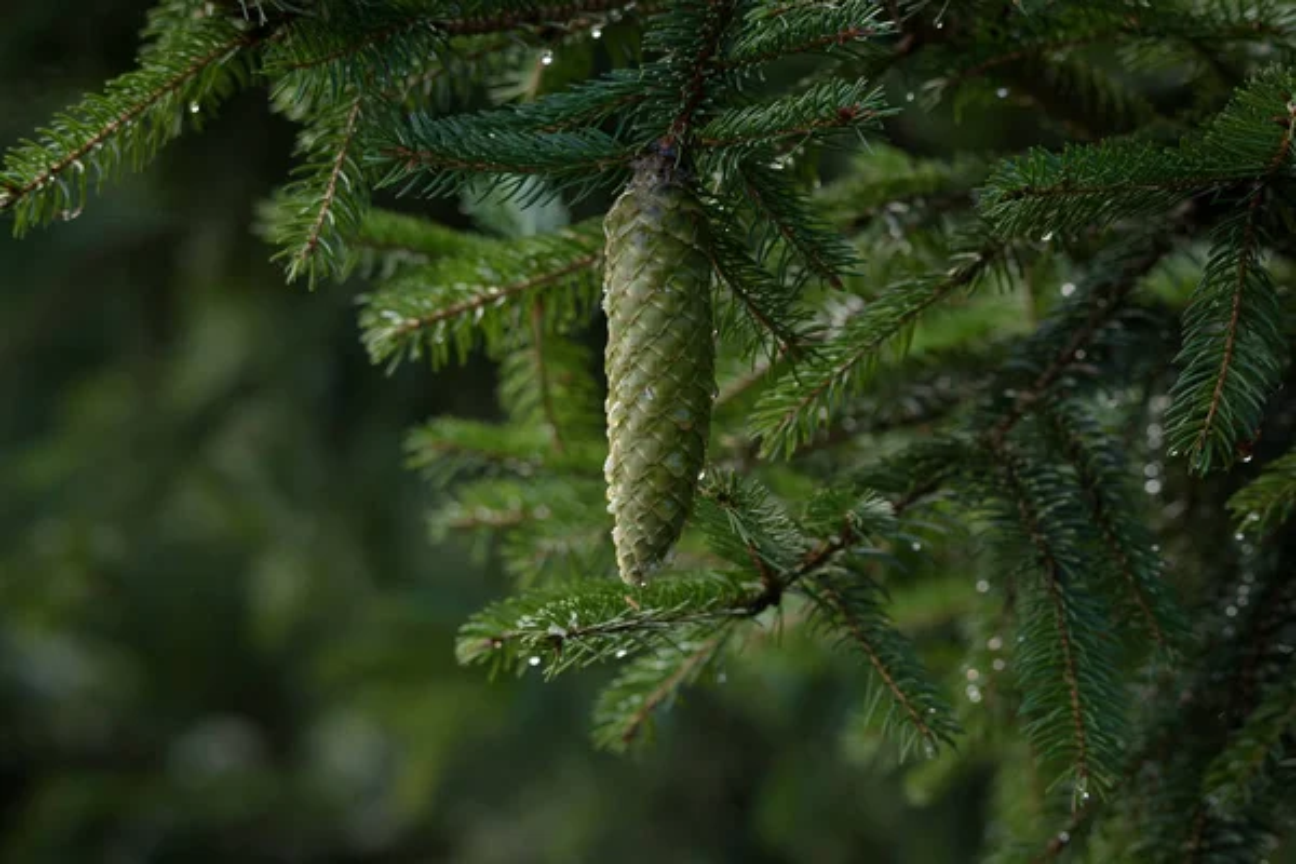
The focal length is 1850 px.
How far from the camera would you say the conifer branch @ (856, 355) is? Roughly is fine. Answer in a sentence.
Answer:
Along the camera's viewing axis, the conifer branch @ (856, 355) is 573 mm out.
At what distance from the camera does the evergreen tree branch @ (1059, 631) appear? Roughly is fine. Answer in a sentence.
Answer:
The depth of the evergreen tree branch @ (1059, 631) is 576 mm.
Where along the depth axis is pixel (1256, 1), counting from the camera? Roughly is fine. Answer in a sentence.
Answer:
The scene depth at pixel (1256, 1) is 595 mm.
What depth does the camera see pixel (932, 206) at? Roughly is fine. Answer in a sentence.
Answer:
Measured from the camera, pixel (932, 206) is 682 mm away.
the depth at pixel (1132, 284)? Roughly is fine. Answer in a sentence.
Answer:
In this image, the depth of pixel (1132, 284) is roughly 640 mm.
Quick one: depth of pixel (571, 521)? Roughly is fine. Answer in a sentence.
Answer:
Pixel (571, 521) appears at a camera distance of 705 mm.
